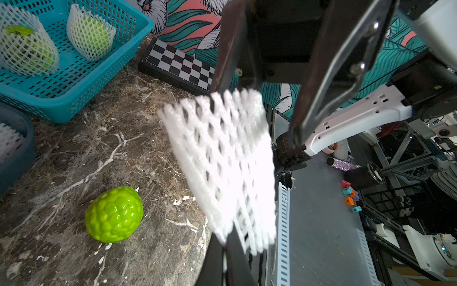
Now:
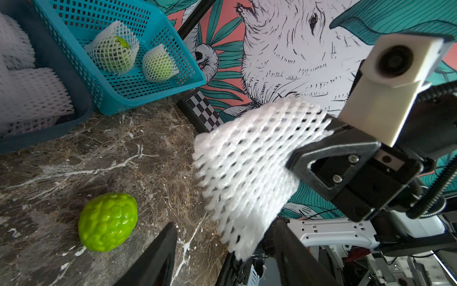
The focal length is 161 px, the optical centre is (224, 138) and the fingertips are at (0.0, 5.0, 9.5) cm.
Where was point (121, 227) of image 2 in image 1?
[123, 218]
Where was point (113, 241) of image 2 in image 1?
[124, 230]
